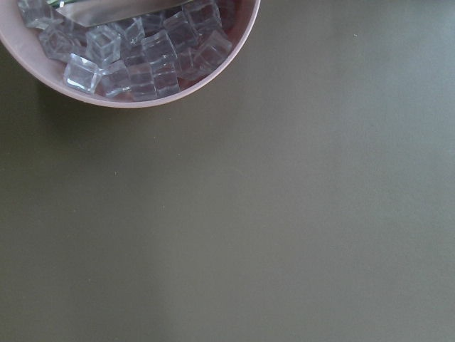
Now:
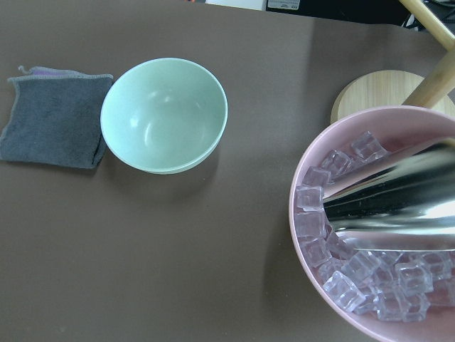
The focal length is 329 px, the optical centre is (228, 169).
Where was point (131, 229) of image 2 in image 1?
out of view
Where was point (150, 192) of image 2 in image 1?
out of view
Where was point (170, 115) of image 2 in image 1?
out of view
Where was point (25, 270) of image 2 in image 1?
out of view
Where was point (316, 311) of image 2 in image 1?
[98, 114]
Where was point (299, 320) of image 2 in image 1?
[82, 126]
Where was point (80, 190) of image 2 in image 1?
out of view
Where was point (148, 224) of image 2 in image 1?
out of view
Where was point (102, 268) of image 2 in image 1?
out of view
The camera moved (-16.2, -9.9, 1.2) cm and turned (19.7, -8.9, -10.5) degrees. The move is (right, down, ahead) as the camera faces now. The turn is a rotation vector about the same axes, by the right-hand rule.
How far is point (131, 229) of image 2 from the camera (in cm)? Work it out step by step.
Same point in image 1: out of view, so can't triangulate
Estimated depth ≈ 36.2 cm
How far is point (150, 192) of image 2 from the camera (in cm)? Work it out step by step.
Same point in image 1: out of view, so can't triangulate
Estimated depth ≈ 37.5 cm
